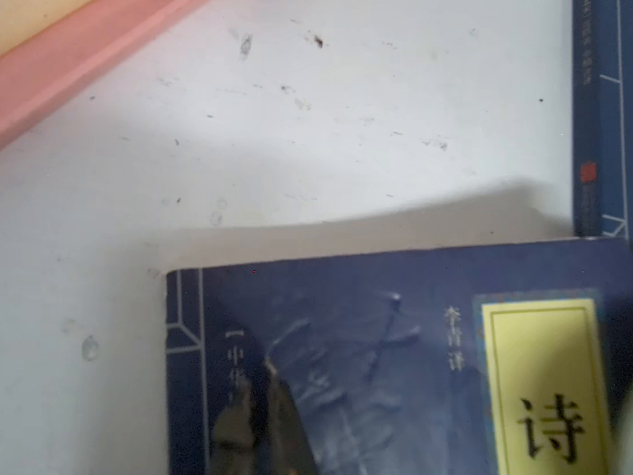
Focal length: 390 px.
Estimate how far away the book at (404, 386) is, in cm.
9.5
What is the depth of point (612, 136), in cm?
13.4
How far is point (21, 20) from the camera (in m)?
0.104
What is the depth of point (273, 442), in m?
0.076
